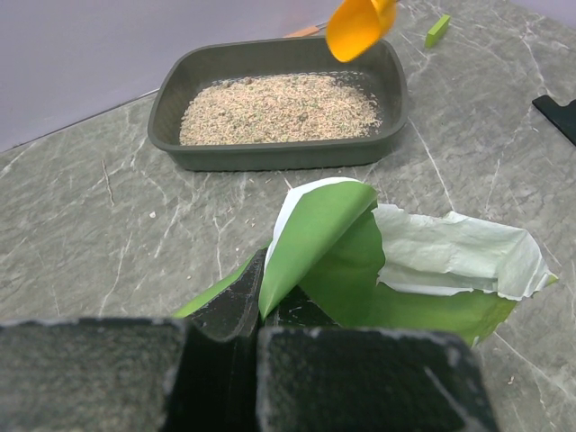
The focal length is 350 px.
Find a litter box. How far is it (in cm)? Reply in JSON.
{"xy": [379, 74], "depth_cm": 56.4}
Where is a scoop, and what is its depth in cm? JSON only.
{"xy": [358, 22], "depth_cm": 41.6}
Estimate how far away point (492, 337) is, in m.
0.336
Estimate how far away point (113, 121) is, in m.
0.605
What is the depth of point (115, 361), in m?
0.032
